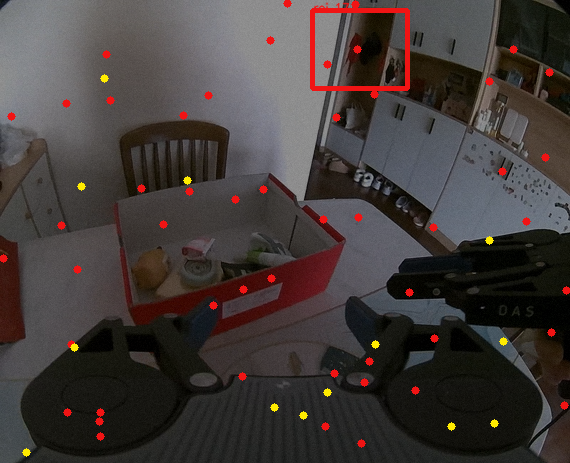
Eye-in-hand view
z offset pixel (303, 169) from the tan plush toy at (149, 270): 1.08m
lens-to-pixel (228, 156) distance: 1.17m
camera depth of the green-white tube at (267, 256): 0.37m
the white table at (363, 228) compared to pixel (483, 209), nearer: the white table at (363, 228)
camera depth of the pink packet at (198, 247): 0.35m
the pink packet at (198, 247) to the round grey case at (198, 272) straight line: 0.03m
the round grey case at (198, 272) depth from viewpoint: 0.35m
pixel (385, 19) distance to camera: 2.01m
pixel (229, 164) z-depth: 1.19m
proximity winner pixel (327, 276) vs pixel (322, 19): pixel (327, 276)
